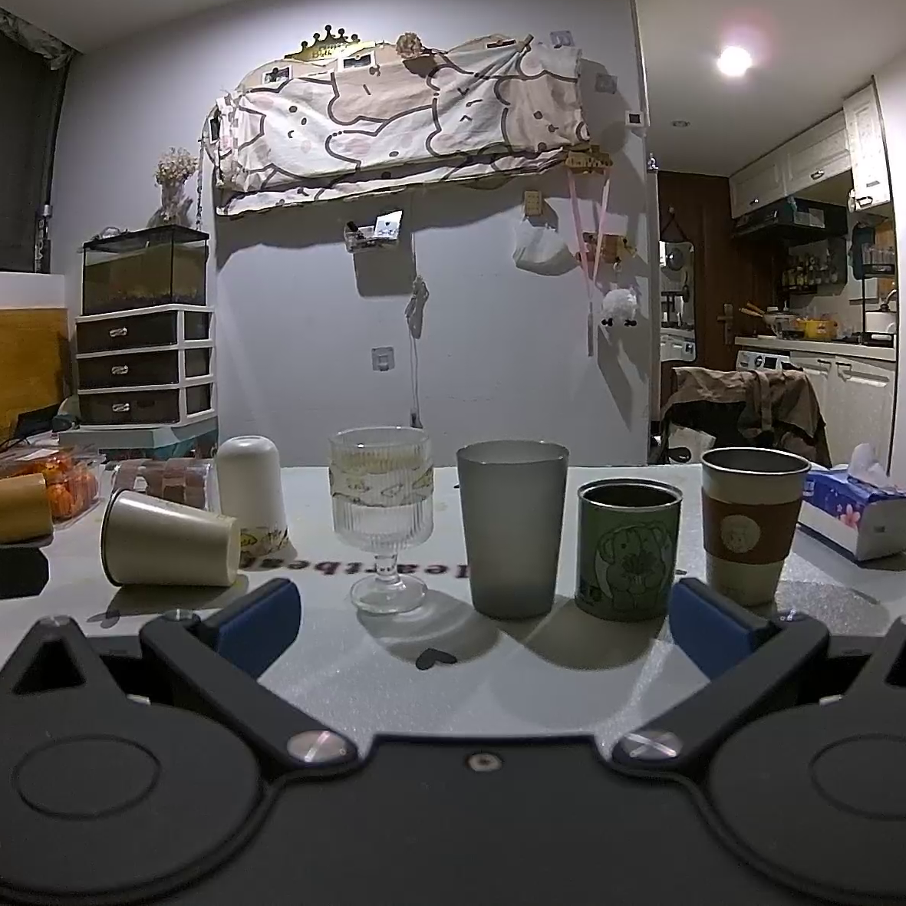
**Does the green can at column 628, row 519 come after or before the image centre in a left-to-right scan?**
after

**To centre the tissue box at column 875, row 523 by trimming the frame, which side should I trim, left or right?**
left

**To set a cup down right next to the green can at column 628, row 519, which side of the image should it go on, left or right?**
right

